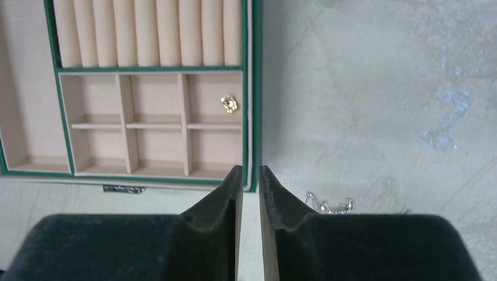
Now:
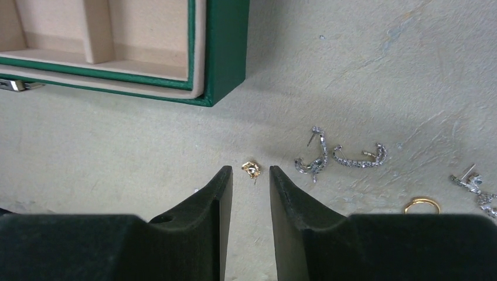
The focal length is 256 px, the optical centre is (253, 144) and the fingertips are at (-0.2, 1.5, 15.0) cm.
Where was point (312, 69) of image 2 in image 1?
[301, 159]
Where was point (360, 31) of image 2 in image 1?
[325, 137]
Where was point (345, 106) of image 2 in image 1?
[324, 178]
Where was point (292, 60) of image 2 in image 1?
[289, 154]
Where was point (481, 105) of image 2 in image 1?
[399, 170]
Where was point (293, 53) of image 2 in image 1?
[290, 151]
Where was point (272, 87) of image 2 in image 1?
[279, 171]
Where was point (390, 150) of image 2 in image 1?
[356, 201]
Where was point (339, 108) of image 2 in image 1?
[320, 179]
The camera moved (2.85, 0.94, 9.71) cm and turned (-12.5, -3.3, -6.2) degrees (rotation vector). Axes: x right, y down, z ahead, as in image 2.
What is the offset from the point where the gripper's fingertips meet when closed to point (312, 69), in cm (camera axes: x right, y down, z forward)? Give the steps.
Match in image 1: (301, 159)
Lens distortion: small
With the camera's turn undone = (301, 159) rotated by (12.5, 3.3, 6.2) degrees = (318, 109)
Shift in y = 109 - 69 = 40 px
Pixels from centre = 109 - 144 = -35 px
Depth = (focal length * move down - pixels from centre * move ahead) / shift = (256 * 0.94 - (-35) * 9.71) / 40 = (240.64 - (-339.85)) / 40 = 580.49 / 40 = 14.5 cm
Right of the camera = (x - centre x) * depth / focal length = (312 - 253) * 14.5 / 256 = 3.3 cm
Down from the camera = (y - centre y) * depth / focal length = (69 - 144) * 14.5 / 256 = -4.2 cm
Offset = (right, down, depth) - fingertips = (3.3, -4.2, 14.5) - (-0.2, 1.5, 15.0) = (3.5, -5.7, -0.5) cm
Is that point where the fingertips would close? no
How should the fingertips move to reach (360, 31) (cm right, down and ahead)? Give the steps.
Match in image 1: (325, 137)
Lens distortion: small
With the camera's turn undone = (325, 137) rotated by (12.5, 3.3, 6.2) degrees = (347, 88)
Shift in y = 88 - 31 = 57 px
Pixels from centre = 88 - 144 = -56 px
Depth = (focal length * move down - pixels from centre * move ahead) / shift = (256 * 0.94 - (-56) * 9.71) / 57 = (240.64 - (-543.76)) / 57 = 784.4 / 57 = 13.8 cm
Right of the camera = (x - centre x) * depth / focal length = (360 - 253) * 13.8 / 256 = 5.8 cm
Down from the camera = (y - centre y) * depth / focal length = (31 - 144) * 13.8 / 256 = -6.1 cm
Offset = (right, down, depth) - fingertips = (5.8, -6.1, 13.8) - (-0.2, 1.5, 15.0) = (6.0, -7.6, -1.2) cm
Is that point where the fingertips would close? no
